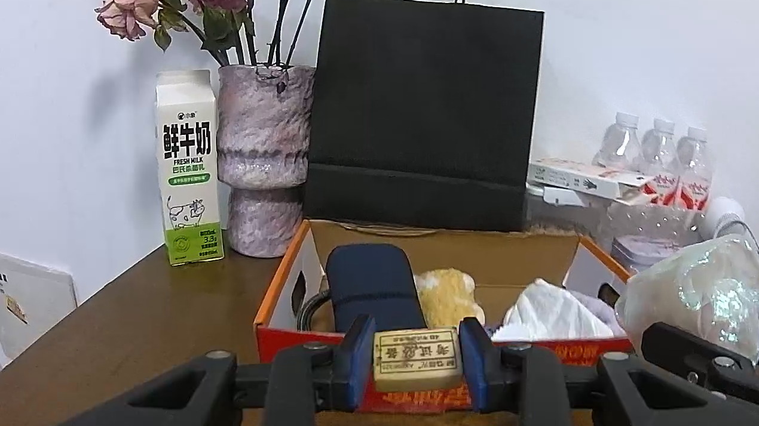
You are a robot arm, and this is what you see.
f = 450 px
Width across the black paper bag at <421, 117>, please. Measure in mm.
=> ~253 mm
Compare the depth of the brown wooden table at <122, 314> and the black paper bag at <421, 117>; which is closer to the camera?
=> the brown wooden table
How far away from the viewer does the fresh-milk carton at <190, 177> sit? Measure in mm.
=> ~478 mm
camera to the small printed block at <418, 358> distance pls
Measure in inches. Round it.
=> ~5 in
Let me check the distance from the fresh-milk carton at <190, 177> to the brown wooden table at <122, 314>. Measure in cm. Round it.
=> ~18 cm
